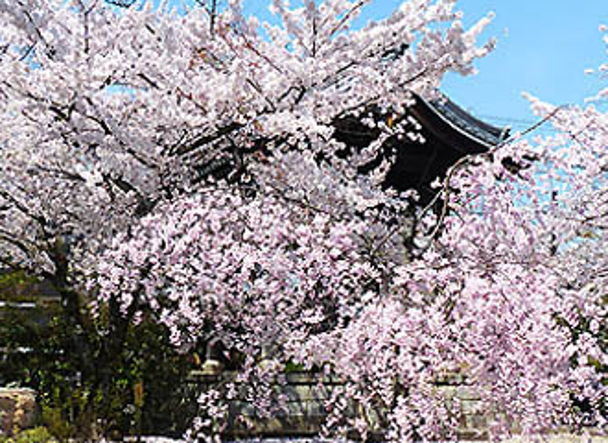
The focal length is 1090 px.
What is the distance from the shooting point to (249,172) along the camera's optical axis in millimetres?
14038

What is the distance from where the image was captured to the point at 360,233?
1123 cm

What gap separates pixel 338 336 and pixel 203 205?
3.72m

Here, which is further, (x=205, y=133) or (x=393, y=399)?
(x=205, y=133)

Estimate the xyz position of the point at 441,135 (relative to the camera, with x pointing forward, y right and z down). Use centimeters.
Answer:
(2021, 256, -160)

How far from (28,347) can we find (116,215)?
2543 mm

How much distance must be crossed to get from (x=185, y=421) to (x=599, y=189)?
7177 millimetres

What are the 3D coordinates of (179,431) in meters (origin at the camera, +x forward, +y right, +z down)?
(15.71, -1.77, 2.98)

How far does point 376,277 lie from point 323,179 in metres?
3.02

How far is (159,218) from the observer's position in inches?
513

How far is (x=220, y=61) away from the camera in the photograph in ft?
46.2

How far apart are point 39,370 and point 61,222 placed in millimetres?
2140

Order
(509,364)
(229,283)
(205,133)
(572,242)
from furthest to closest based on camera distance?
(572,242) → (205,133) → (229,283) → (509,364)

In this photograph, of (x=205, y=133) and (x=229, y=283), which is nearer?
(x=229, y=283)

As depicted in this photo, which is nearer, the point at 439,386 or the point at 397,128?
the point at 439,386

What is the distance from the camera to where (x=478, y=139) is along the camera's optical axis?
19.7 metres

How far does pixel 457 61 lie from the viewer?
13264 millimetres

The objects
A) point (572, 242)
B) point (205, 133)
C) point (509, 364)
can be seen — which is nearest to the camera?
point (509, 364)

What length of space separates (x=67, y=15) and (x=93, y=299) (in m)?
4.10

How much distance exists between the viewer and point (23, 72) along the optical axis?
42.8 ft

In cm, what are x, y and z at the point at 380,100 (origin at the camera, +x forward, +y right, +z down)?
(1352, 95, -151)

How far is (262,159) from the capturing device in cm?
1369

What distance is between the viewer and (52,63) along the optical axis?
1303 cm
